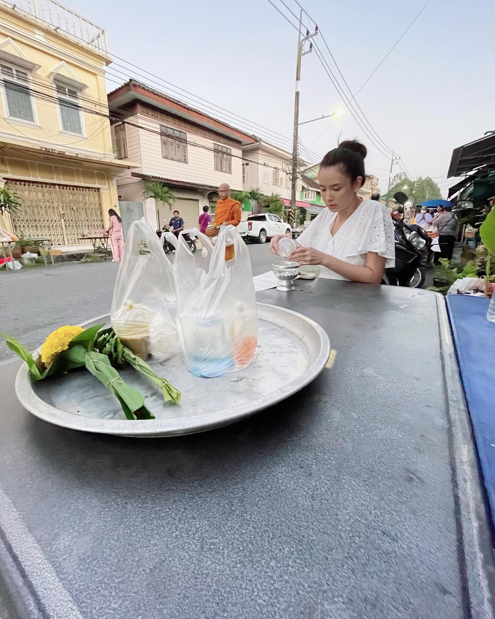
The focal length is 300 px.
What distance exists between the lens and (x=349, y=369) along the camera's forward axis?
0.61m

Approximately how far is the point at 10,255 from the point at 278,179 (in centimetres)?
1364

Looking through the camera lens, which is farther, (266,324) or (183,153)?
(183,153)

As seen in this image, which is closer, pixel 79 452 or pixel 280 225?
pixel 79 452

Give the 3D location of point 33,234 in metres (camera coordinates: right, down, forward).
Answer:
(-5.23, -1.83, 7.43)

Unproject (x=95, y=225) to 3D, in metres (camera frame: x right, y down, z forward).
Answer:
(-4.29, -2.37, 8.57)

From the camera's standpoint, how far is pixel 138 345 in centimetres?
59

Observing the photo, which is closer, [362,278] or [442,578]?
[442,578]

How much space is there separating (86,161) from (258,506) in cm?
937

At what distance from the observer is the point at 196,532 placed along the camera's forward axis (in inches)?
11.7

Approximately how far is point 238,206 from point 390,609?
15.9 feet

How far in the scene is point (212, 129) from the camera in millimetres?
11547

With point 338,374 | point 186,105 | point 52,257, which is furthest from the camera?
point 186,105

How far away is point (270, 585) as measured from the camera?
0.83 feet

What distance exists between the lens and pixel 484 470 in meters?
0.37

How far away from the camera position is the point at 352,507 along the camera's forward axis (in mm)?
324

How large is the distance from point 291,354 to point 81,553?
1.54 ft

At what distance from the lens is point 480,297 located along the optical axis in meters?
1.23

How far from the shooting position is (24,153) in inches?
273

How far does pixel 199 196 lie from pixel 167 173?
1777mm

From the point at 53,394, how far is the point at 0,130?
29.1 ft

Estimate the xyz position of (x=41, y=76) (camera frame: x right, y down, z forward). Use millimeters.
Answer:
(-4874, -5495, 7160)

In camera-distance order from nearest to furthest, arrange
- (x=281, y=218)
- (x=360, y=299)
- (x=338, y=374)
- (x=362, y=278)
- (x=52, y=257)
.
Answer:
(x=338, y=374)
(x=360, y=299)
(x=362, y=278)
(x=52, y=257)
(x=281, y=218)
